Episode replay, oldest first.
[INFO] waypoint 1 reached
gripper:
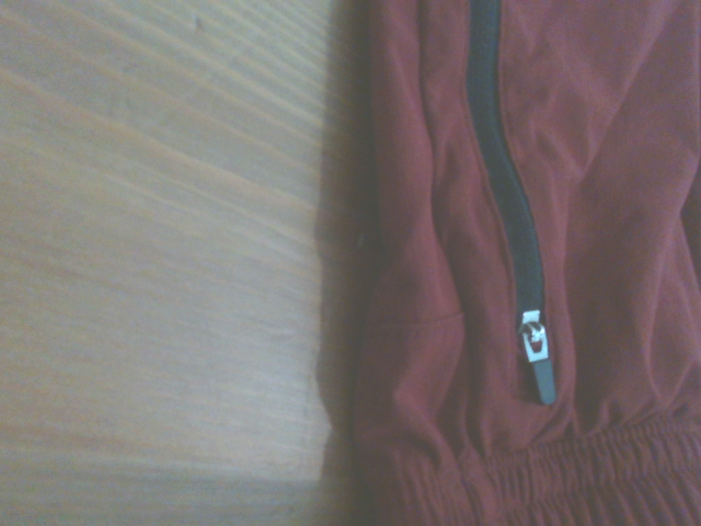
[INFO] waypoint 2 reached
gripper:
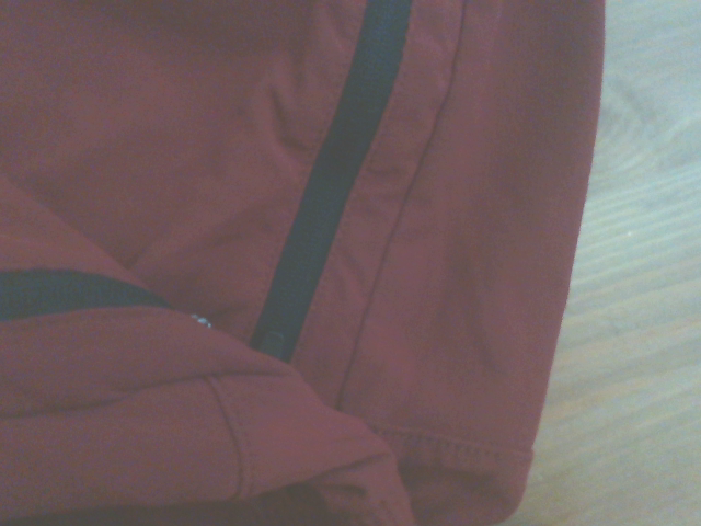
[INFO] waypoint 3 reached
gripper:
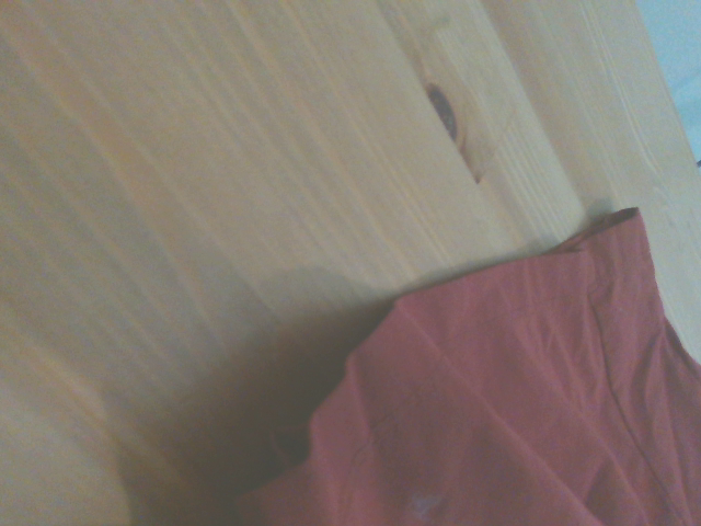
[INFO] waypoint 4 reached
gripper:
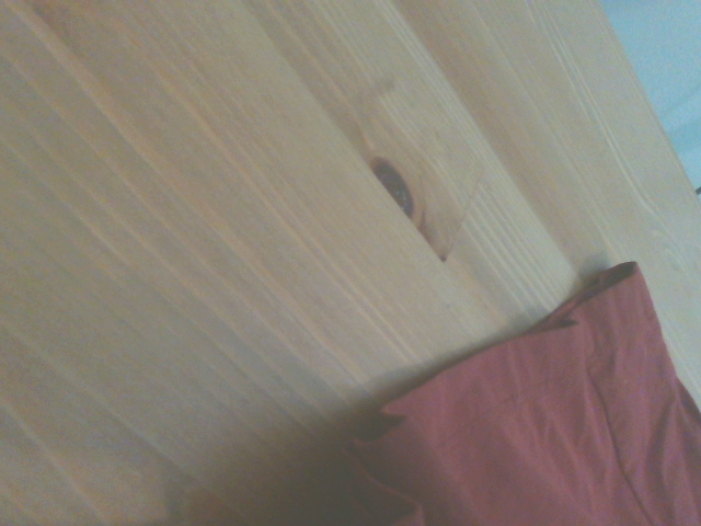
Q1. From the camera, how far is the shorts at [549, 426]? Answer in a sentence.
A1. Looking through the camera, the shorts at [549, 426] are about 0.207 metres away.

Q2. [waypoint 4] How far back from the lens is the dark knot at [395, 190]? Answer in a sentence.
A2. From the look of it, the dark knot at [395, 190] is 0.184 metres from the camera.

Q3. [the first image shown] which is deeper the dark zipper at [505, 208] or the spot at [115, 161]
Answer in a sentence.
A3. Given the dark zipper at [505, 208] and the spot at [115, 161], the farther one from the lens is the dark zipper at [505, 208].

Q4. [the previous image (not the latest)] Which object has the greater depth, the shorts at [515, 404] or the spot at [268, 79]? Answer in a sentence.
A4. For the shorts at [515, 404] versus the spot at [268, 79], the deeper object is the shorts at [515, 404].

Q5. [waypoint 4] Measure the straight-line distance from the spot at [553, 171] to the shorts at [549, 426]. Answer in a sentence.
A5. The estimated distance from the shorts at [549, 426] to the spot at [553, 171] is 0.104 metres.

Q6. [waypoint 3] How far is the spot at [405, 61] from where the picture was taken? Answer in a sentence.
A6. The camera sees the spot at [405, 61] at a depth of 0.199 metres.

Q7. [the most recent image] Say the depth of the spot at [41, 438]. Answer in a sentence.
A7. The spot at [41, 438] appears at a camera distance of 0.103 metres.

